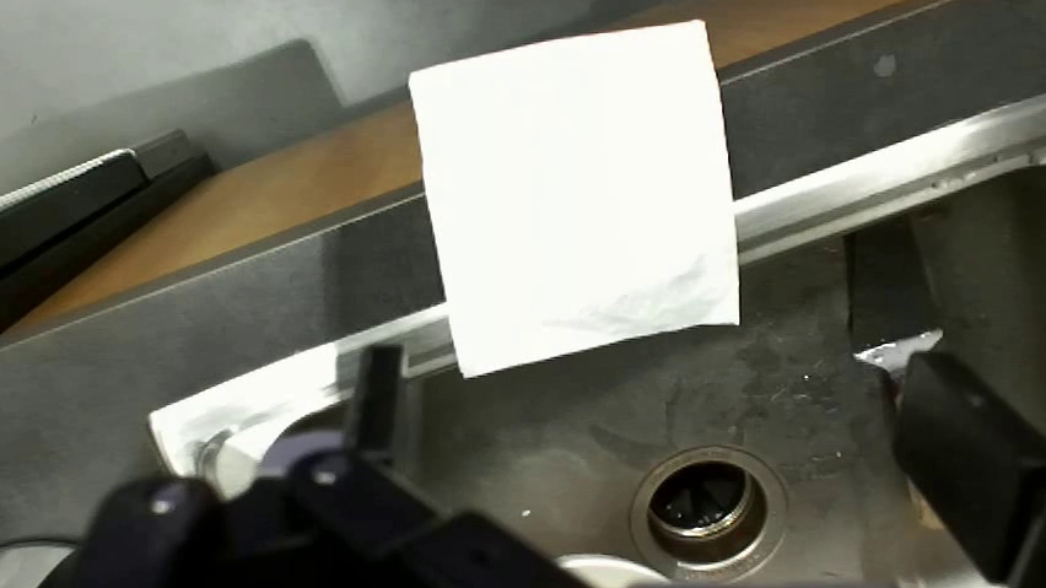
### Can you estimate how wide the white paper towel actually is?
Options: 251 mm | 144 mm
144 mm

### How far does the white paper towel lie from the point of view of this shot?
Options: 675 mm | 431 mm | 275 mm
431 mm

